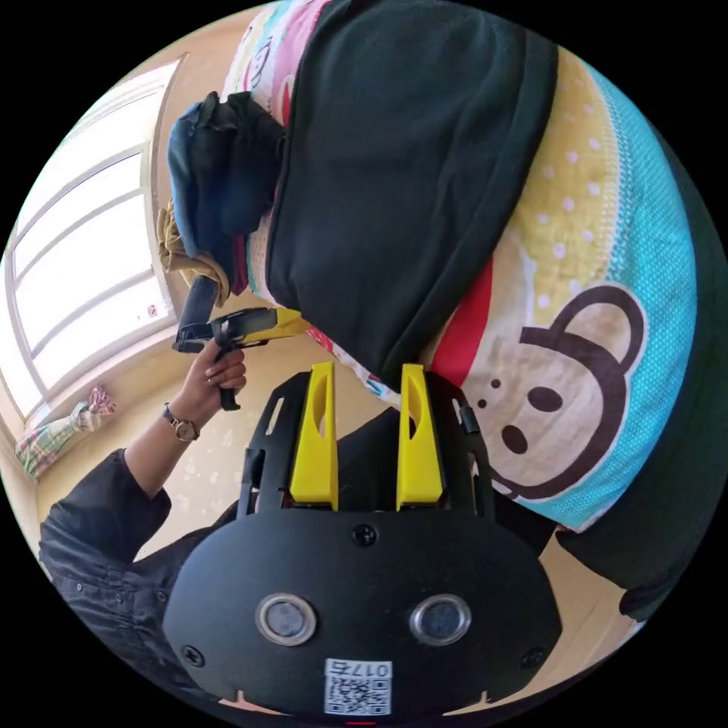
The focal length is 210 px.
Question: Going by depth from the camera, is the point at x=535, y=288 the nearer one relative to the point at x=337, y=218? Return JSON.
Answer: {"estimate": true}

Question: From the camera, how far is the point at x=317, y=471? Measure in millimetres. Return JSON.
Answer: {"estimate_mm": 66}

Question: Of the point at x=371, y=194 and the point at x=280, y=484, which one is farther from the camera? Return JSON.
Answer: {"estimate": "point at x=371, y=194"}

Question: Estimate the distance between the camera and the point at x=477, y=349. Measure in millimetres. Return JSON.
Answer: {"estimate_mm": 116}

Question: How much distance separates the camera from the point at x=521, y=225? Measure in millimetres. Return JSON.
Answer: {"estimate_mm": 72}

